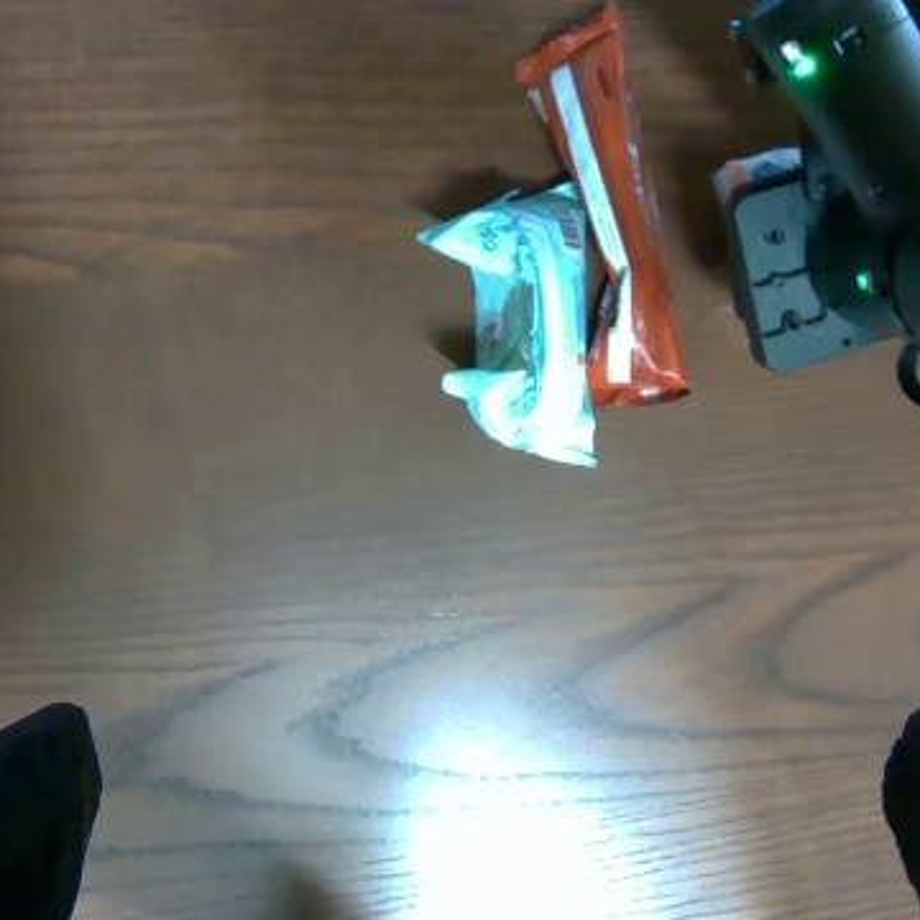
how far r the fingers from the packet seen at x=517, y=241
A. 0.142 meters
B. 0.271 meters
B
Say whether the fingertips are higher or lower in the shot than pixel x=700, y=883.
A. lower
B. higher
B
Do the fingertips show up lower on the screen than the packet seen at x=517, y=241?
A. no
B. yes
B
